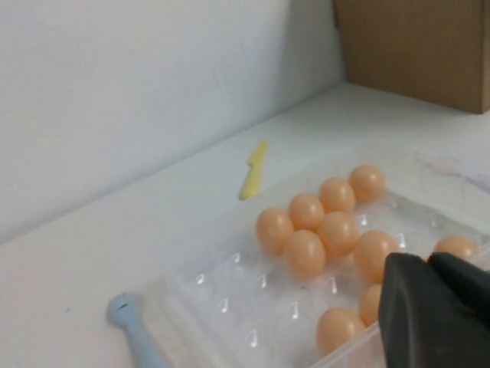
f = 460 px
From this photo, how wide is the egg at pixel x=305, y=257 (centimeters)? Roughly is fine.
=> roughly 4 centimeters
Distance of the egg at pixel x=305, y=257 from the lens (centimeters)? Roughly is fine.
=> roughly 46 centimeters
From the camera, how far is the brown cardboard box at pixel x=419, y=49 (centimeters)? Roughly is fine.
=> roughly 76 centimeters
